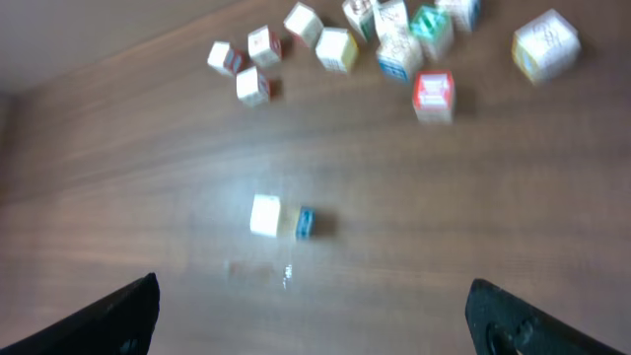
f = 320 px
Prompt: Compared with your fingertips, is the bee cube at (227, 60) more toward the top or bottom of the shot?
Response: The bee cube at (227, 60) is nearer the top of the shot than the fingertips.

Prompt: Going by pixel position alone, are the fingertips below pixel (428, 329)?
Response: No.

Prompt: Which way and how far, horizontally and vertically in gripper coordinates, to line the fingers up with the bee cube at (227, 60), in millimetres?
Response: Move 116 mm to the left and 35 mm up.

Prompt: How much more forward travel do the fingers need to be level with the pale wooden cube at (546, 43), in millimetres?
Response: Approximately 198 mm.

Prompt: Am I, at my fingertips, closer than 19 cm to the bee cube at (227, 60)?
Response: no

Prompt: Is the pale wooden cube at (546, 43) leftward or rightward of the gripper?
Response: Right, no doubt.

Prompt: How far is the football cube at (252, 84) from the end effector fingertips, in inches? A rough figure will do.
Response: 13 in from the fingertips.

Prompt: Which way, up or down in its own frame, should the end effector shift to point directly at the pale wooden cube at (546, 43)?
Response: It's up in the gripper's frame.

